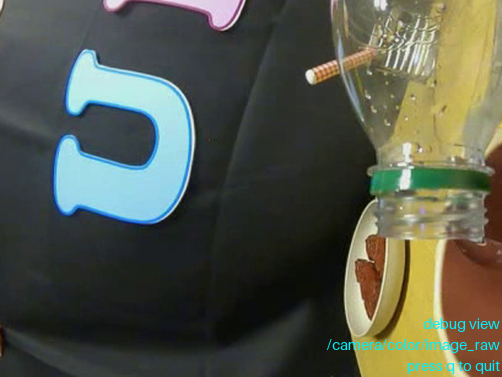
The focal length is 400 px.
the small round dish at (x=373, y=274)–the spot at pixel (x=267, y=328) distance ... 36.6cm
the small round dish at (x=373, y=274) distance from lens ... 52.8cm
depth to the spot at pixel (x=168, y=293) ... 79.0cm
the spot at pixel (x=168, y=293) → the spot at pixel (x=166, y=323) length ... 9.5cm
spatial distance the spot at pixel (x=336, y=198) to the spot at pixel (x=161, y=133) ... 32.6cm
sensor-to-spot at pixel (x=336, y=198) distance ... 67.6cm
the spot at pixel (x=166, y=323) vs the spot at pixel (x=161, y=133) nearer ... the spot at pixel (x=161, y=133)
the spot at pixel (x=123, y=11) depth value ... 62.9cm
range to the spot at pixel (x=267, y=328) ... 80.1cm
